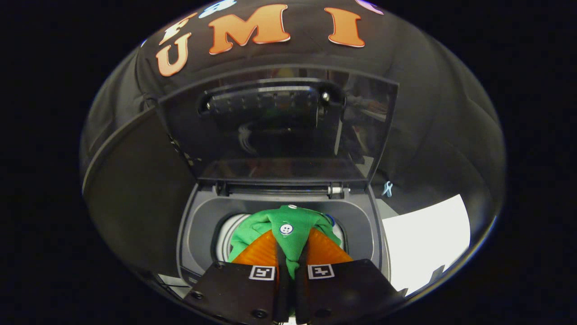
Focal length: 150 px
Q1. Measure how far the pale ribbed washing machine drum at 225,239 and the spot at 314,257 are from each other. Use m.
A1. Roughly 0.292 m in a straight line.

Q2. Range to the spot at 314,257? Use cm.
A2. Close to 8.5 cm.

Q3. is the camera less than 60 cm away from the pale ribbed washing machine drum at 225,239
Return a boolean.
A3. True

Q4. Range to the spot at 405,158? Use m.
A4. It's 0.784 m away.

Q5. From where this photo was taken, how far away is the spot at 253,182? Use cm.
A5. Somewhere near 28.9 cm.

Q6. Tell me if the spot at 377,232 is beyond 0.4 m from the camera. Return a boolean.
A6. False

